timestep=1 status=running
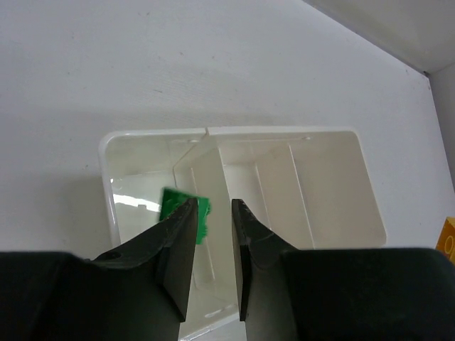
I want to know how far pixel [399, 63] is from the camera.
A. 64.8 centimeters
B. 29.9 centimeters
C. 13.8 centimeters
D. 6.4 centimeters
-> A
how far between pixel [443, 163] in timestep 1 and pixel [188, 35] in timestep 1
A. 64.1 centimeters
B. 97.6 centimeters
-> A
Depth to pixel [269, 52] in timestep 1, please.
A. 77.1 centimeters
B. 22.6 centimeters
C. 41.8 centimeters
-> C
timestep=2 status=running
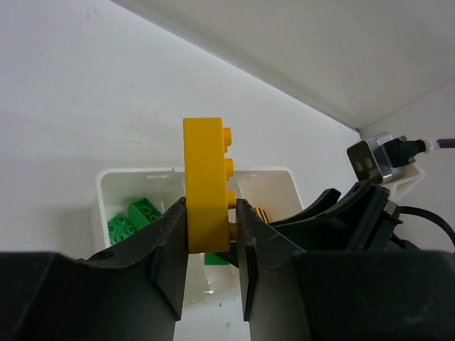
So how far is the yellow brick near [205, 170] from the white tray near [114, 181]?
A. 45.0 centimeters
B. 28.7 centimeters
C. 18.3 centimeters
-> C
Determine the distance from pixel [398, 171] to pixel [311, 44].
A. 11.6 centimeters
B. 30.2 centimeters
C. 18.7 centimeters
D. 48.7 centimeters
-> D
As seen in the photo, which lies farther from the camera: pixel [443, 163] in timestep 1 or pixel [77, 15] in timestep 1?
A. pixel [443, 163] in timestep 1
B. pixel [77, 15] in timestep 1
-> A
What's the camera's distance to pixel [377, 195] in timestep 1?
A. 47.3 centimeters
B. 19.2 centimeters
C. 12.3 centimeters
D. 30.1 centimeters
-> A
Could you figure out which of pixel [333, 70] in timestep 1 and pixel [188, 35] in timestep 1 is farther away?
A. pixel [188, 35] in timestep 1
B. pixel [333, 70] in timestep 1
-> B
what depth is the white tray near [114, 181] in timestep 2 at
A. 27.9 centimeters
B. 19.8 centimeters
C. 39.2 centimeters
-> A
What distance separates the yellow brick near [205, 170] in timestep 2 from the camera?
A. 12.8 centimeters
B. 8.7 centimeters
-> A
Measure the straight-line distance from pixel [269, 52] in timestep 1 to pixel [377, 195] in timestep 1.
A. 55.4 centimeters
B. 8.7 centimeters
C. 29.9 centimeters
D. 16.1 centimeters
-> C
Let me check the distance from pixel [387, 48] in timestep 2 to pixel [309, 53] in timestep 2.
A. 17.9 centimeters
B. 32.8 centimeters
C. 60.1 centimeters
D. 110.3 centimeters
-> A
